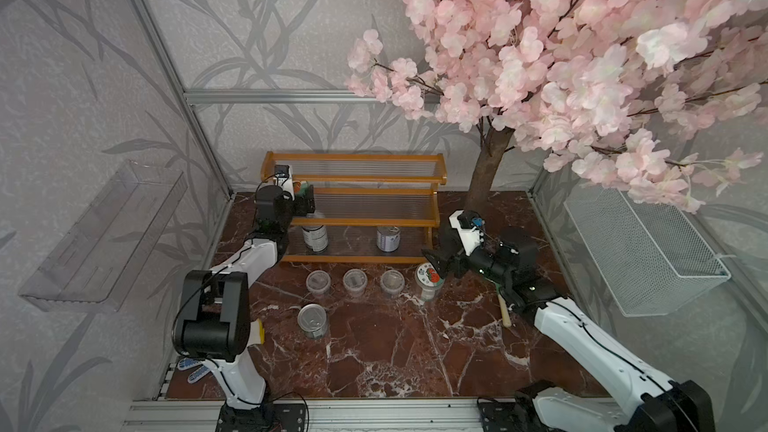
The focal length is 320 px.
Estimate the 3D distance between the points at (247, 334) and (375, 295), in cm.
48.8
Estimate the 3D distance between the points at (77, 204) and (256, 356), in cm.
52.5
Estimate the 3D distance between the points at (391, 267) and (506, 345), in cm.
38.2
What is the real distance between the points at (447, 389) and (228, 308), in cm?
58.3
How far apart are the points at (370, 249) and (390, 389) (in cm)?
41.8
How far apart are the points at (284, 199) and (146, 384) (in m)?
0.600
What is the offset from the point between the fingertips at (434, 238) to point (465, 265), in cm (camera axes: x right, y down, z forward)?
5.0, 5.2, -7.7
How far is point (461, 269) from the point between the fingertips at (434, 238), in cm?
10.8
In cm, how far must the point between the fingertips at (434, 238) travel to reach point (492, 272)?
16.2
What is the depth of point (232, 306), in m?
0.493
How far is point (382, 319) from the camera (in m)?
0.914
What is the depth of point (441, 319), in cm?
91.3
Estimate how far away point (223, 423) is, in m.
0.746
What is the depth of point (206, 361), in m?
0.519
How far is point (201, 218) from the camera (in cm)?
111.0
